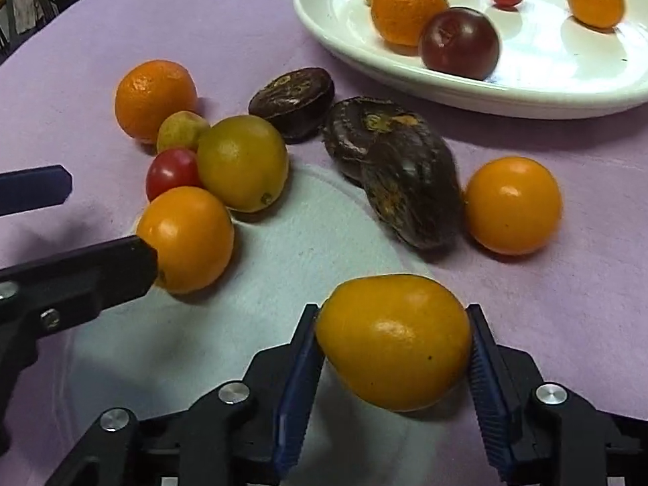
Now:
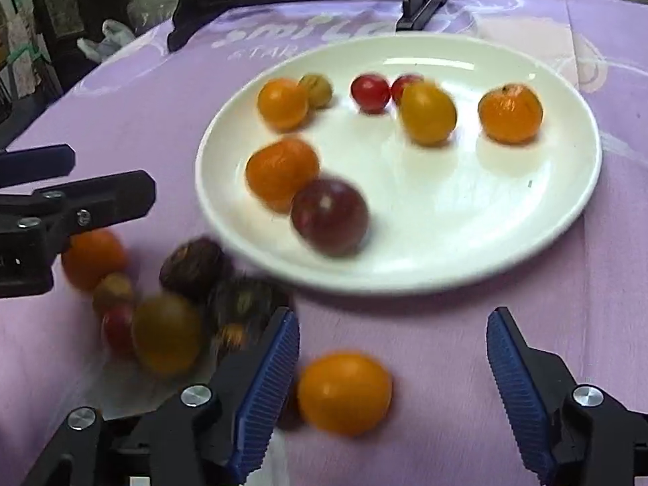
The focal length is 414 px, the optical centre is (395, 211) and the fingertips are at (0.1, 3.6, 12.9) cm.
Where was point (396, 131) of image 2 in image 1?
[488, 6]
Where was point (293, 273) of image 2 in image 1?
[436, 88]
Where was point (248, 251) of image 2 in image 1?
[387, 64]
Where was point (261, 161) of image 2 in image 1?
out of view
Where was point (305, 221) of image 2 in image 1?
[442, 46]
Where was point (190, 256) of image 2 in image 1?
[295, 82]
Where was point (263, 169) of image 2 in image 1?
[389, 2]
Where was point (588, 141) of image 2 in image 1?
out of view
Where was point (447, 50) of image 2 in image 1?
out of view
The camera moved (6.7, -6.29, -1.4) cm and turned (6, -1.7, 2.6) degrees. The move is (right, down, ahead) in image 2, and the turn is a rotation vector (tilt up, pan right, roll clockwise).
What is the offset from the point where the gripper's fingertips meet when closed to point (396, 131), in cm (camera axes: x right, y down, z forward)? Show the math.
In image 1: (488, 6)
Lens distortion: too large to triangulate
Depth ≈ 28.6 cm
Right of the camera = (x − centre x) × depth ÷ focal length = (396 − 395) × 28.6 ÷ 414 = 0.1 cm
Down from the camera = (y − centre y) × depth ÷ focal length = (131 − 211) × 28.6 ÷ 414 = -5.5 cm
From the fingertips = (right, down, depth) − fingertips = (0.1, -5.5, 28.6) − (0.1, 3.6, 12.9) = (0.0, -9.1, 15.7) cm
Between the fingers? no
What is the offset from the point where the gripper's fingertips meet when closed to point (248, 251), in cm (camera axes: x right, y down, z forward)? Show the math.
In image 1: (387, 64)
Lens distortion: small
Without the rotation = (387, 64) rotated by (-6, 1.7, -2.6) degrees = (394, 111)
Disparity in x = 394 − 248 = 146 px
Pixels from centre = 394 − 395 = -1 px
Depth = (focal length × move right − pixels from centre × move ahead) ÷ disparity = (414 × 6.7 − (-1) × (-1.4)) ÷ 146 = (2773.8 − 1.4) ÷ 146 = 2772.4 ÷ 146 = 19.0 cm
Right of the camera ≈ -7.1 cm
Down from the camera ≈ 1.9 cm
From the fingertips = (right, down, depth) − fingertips = (-7.1, 1.9, 19.0) − (0.1, 3.6, 12.9) = (-7.2, -1.7, 6.1) cm
Between the fingers? no
